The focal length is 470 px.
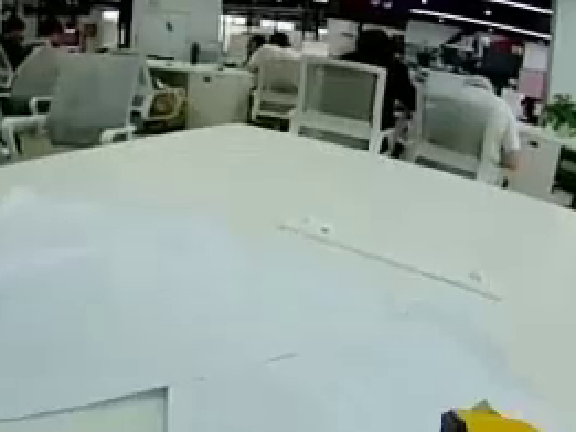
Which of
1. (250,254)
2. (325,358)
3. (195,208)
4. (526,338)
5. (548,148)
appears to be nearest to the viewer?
(325,358)

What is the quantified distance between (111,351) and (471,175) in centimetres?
237.6

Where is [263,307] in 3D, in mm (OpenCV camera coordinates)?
(-20, 78, 394)

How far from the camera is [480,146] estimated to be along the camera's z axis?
232.1 centimetres

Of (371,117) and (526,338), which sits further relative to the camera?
(371,117)

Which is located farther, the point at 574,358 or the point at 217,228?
the point at 217,228

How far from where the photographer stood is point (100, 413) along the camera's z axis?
24.5cm

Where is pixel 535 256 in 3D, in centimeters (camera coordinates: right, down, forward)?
(36.3, 5.8, 60.6)

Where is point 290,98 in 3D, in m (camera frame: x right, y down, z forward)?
(0.036, -0.965, 3.741)

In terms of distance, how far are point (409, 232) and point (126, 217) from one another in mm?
371

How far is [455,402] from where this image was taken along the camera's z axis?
0.998 feet

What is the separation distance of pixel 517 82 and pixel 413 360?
5.76 metres

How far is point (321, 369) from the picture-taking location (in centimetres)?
32.5

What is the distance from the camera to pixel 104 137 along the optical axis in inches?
68.28

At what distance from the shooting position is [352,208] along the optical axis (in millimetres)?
690

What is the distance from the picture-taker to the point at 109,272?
1.332 feet

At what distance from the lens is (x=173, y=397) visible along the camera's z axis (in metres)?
0.27

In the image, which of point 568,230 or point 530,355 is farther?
point 568,230

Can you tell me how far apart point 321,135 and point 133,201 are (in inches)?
76.96

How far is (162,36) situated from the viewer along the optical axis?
4.98 meters

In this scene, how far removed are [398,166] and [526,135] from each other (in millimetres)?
2230

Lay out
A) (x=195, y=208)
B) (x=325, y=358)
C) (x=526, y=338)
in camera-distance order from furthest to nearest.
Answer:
(x=195, y=208), (x=526, y=338), (x=325, y=358)

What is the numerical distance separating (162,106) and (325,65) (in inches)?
67.78
